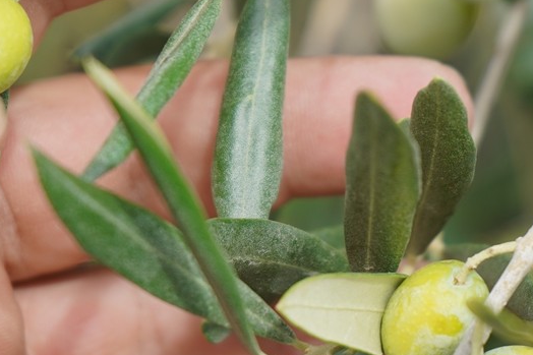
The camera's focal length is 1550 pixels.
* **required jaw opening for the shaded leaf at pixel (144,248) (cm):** 1
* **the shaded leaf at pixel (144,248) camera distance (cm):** 25
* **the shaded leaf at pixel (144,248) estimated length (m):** 0.05
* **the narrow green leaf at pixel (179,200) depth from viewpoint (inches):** 9
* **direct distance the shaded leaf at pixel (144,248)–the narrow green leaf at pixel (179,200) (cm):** 2
